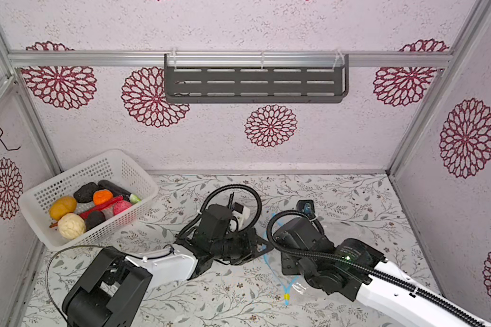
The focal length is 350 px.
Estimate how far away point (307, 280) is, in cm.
59.3
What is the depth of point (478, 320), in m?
0.442
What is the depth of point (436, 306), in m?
0.460
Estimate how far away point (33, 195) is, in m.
1.056
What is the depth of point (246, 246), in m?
0.816
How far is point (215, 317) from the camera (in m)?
0.909
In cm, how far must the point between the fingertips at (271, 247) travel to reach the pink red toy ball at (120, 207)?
46.4
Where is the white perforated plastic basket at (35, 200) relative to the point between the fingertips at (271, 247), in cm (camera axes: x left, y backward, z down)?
68.1, -16.7, -11.9
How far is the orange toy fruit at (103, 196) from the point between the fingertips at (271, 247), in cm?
55.1
